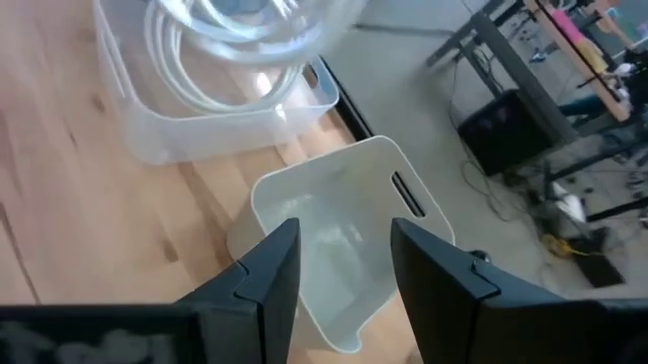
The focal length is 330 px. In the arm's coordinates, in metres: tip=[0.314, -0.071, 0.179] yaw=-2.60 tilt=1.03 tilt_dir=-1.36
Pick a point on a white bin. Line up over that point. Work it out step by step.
White bin: at (334, 228)
Spot straight below the gripper: (213, 326)
Offset right in the image ~ 0.111 m
Offset up in the image ~ 0.111 m
Image right, in the arm's axes = (cos(yaw), sin(yaw)) = (cos(-2.60), sin(-2.60)) = (-0.857, -0.516)
Image up, in the arm's axes = (-sin(yaw), cos(yaw)) = (0.516, -0.857)
Move = offset right * image right + offset up * image up = 0.111 * (-0.857, -0.516) + 0.111 * (0.516, -0.857) = (-0.038, -0.152) m
Target = tip + move = (0.314, -0.071) + (-0.038, -0.152) = (0.276, -0.223) m
Distance to move = sqrt((-0.038)**2 + (-0.152)**2) = 0.157 m
Lined up before the move (within 0.02 m)? 0.157 >= 0.02, so no
